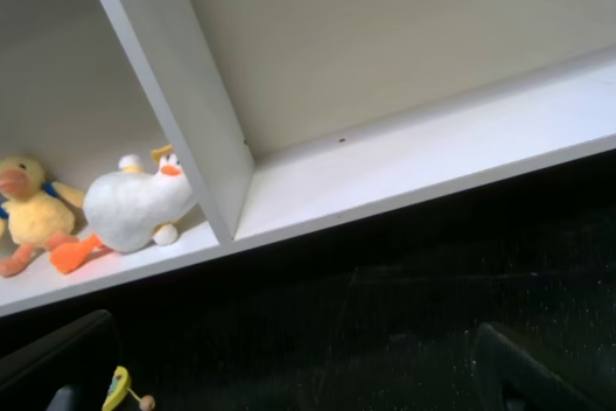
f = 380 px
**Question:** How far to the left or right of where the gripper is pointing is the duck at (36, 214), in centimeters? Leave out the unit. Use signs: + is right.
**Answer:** -30.7

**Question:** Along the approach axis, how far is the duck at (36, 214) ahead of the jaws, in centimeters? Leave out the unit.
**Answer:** 25.1

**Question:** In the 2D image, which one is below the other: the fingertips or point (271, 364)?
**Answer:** point (271, 364)

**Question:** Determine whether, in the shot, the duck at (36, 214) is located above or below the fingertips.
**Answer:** above

